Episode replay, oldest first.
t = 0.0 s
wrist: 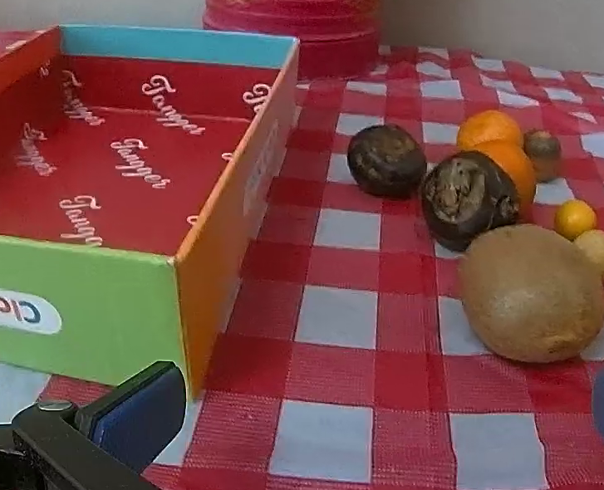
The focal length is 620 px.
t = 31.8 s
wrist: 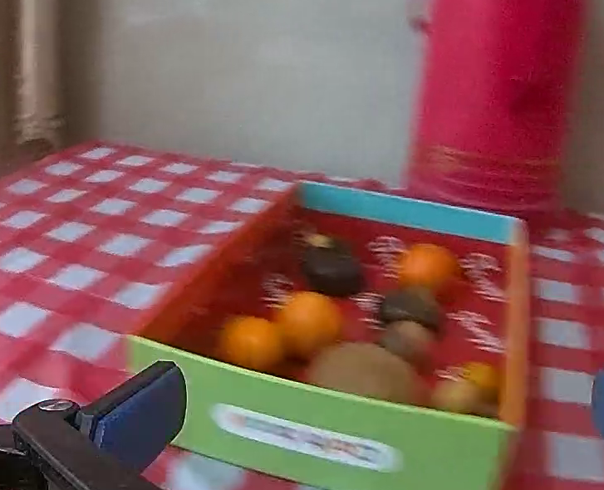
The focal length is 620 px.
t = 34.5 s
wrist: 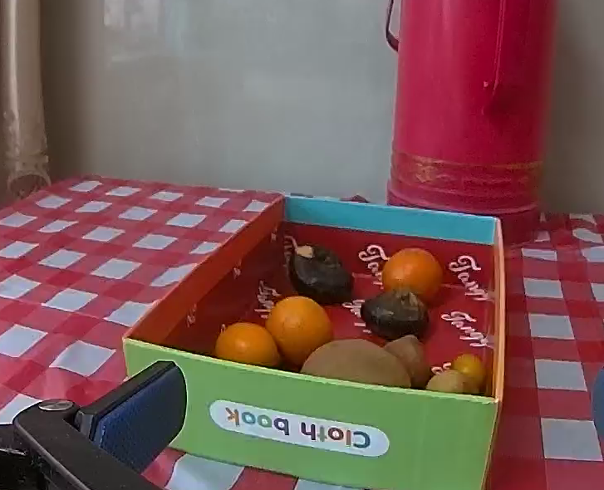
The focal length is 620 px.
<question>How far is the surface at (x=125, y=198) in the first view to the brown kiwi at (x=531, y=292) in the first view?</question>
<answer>About 7.7 inches.</answer>
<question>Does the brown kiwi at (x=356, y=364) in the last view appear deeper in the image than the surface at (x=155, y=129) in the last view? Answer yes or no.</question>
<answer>no</answer>
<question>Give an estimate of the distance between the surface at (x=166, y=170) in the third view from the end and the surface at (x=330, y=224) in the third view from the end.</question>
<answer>~3.8 inches</answer>
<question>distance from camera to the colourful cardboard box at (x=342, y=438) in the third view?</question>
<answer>It's 9.7 inches away.</answer>
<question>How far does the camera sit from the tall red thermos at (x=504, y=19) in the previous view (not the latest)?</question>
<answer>It's roughly 17.4 inches from the lens.</answer>
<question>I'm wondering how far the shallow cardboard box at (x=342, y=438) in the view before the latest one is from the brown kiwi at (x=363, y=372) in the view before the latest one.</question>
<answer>Looks like 1.6 inches.</answer>
